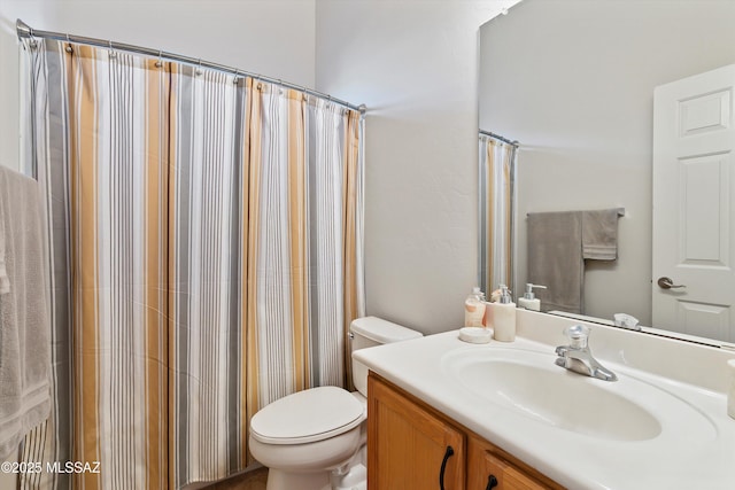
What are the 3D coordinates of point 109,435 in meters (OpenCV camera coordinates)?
(-0.98, 0.73, 1.21)

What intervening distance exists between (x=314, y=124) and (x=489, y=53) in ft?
2.84

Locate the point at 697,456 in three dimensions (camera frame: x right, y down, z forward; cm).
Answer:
(50, 32, 48)

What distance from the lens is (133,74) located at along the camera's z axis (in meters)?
1.23

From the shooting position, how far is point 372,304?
1726 mm

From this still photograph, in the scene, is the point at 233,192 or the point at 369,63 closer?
the point at 233,192

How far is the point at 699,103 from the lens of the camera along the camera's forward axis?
72cm

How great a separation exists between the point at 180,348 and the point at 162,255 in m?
0.39

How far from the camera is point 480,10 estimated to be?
3.80ft

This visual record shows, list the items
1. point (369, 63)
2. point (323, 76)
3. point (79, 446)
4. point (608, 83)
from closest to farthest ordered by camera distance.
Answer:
point (608, 83) < point (79, 446) < point (369, 63) < point (323, 76)

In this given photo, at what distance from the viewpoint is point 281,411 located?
4.28ft

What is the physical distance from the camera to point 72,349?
118 centimetres

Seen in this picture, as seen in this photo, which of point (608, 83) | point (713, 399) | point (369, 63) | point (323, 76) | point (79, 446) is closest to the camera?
point (713, 399)

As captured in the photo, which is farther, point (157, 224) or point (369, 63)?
point (369, 63)

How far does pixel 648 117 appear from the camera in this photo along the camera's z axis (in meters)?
0.79

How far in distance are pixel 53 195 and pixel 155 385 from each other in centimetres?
80

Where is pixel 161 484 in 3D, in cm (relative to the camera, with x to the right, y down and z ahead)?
(-84, 98, 129)

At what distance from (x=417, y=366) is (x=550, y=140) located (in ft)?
2.64

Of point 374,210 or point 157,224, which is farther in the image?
point 374,210

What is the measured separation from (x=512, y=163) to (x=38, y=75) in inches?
66.3

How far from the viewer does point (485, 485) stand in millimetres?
588

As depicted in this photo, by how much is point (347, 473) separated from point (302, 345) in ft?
1.93

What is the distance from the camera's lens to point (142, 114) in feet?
4.10
